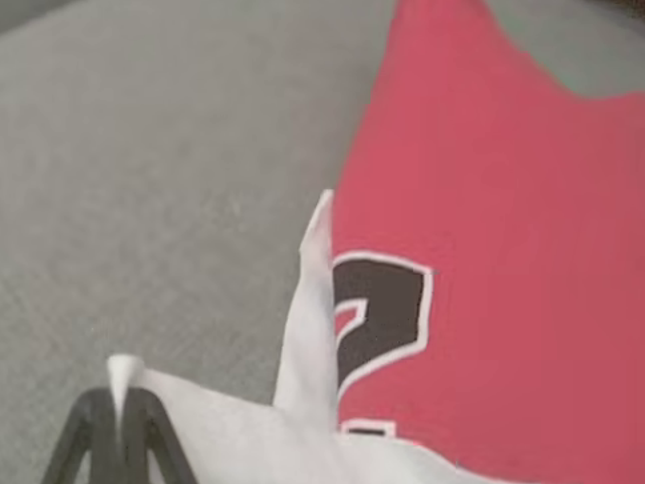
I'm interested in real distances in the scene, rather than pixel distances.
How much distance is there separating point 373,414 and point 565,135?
0.133m

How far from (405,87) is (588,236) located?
0.075 metres

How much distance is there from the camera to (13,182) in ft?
0.694

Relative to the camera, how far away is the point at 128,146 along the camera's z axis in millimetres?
239

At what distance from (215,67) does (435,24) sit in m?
0.085

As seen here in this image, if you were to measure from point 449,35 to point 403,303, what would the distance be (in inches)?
4.42

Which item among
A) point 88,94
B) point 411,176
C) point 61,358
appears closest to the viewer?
point 61,358

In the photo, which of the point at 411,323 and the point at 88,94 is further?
the point at 88,94

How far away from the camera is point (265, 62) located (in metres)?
0.300

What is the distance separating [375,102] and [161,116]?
0.077 meters

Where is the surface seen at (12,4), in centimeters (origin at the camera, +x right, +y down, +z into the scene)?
(-19.4, -15.6, 40.8)

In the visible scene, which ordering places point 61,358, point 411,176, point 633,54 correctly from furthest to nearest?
point 633,54 → point 411,176 → point 61,358

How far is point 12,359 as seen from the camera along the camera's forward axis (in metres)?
0.162

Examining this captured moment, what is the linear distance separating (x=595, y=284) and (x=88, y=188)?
0.158 m

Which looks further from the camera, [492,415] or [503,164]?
[503,164]

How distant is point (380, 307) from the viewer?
193 millimetres

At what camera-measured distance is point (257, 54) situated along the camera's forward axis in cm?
30.4

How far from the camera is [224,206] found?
0.748 feet

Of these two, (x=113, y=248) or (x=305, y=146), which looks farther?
(x=305, y=146)

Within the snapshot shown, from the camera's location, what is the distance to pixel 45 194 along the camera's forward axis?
8.29 inches

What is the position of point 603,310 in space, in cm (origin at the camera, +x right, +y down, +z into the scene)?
(7.7, 2.1, 21.4)

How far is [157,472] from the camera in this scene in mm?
84

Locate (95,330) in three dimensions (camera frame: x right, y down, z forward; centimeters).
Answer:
(-6.3, 2.4, 17.7)
